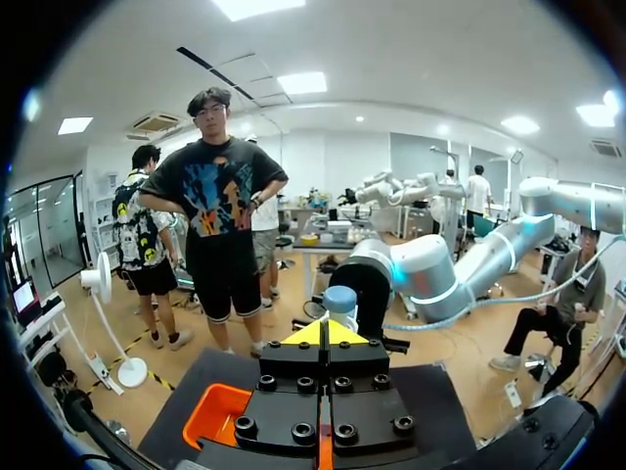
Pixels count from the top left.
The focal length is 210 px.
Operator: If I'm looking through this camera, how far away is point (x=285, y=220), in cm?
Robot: 376.8 cm
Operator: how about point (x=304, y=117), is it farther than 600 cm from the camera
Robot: nope
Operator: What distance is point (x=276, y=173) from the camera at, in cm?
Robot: 100.2 cm
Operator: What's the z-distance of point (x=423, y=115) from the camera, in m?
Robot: 2.854 m
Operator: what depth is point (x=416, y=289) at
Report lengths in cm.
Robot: 33.8 cm
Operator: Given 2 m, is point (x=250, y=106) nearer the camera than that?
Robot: nope
